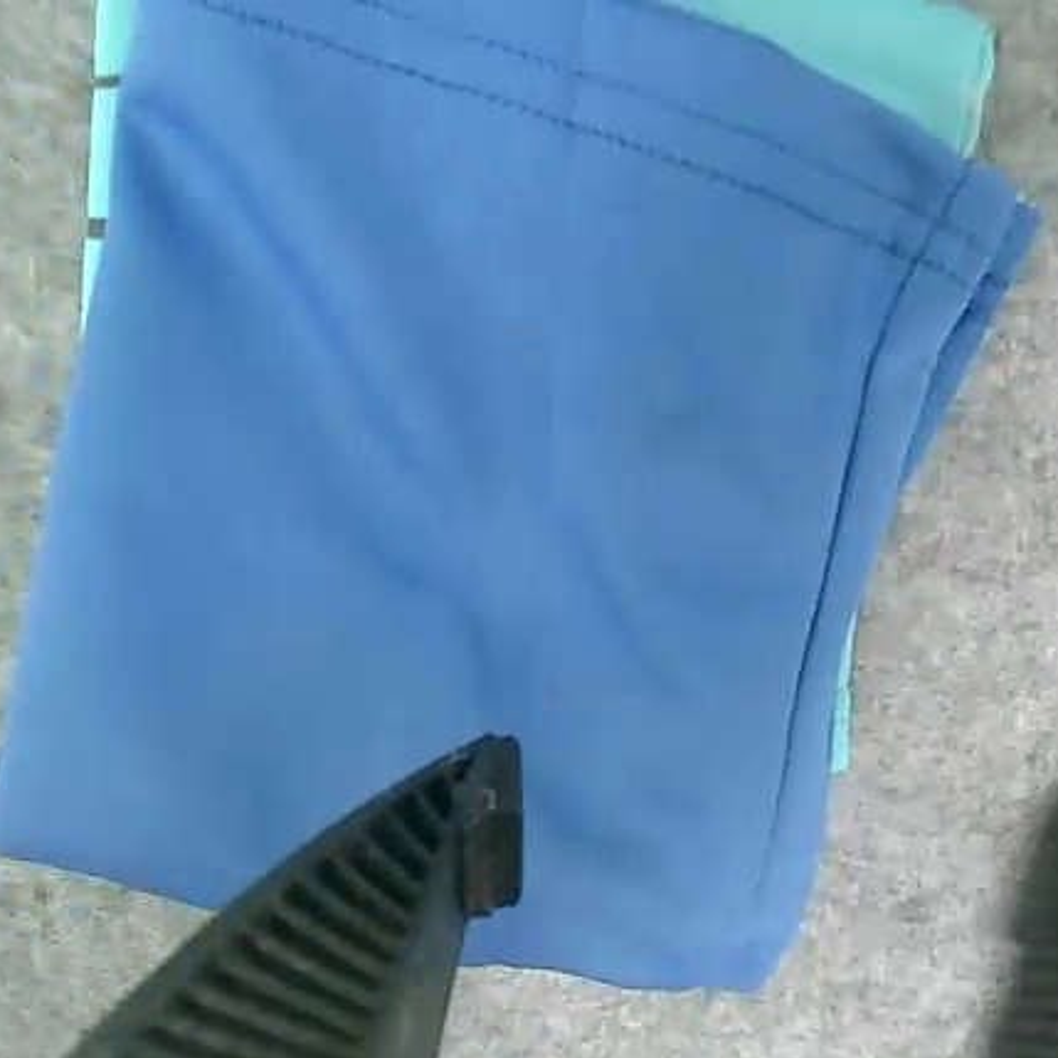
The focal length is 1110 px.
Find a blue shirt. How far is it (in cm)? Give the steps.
Position in the image: (511, 422)
Opposite edges: (75, 387), (889, 512)
Span in pixels = sqrt((889 - 75)^2 + (512 - 387)^2) = 824 px
True span: about 13.5 cm
Distance = focal length * true span / span in pixels = 1110 * 13.5 / 824 = 18.2 cm
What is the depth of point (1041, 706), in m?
0.253
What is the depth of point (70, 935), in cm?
23.6
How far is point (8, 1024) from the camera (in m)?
0.239
